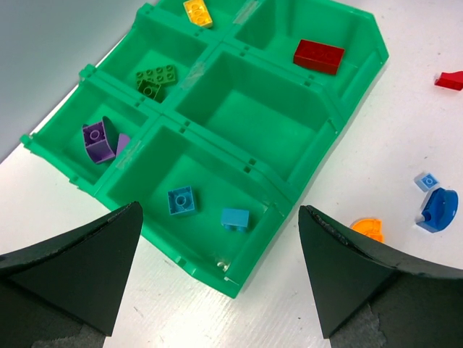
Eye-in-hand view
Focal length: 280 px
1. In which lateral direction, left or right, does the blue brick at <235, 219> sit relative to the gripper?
right
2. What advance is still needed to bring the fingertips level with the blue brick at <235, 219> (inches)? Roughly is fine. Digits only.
3
